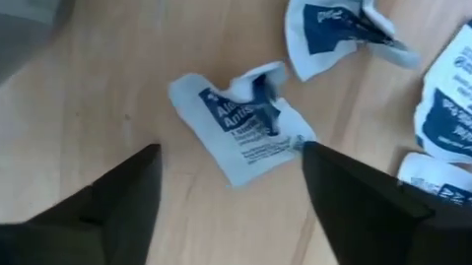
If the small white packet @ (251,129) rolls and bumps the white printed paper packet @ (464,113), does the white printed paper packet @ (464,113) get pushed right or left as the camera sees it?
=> right
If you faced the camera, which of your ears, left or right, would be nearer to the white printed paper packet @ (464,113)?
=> left
